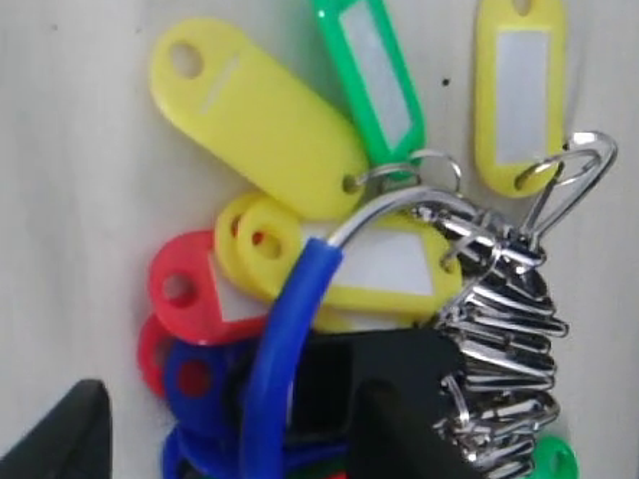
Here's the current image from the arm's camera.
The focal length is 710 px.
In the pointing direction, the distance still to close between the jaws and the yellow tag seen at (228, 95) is 2.5 cm.
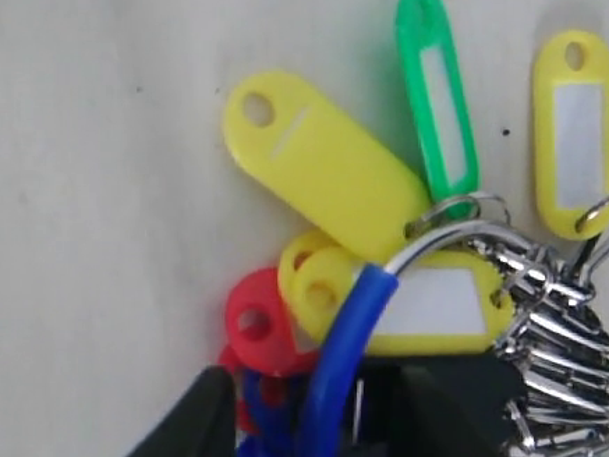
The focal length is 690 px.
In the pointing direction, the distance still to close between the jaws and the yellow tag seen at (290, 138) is 2.6 cm.
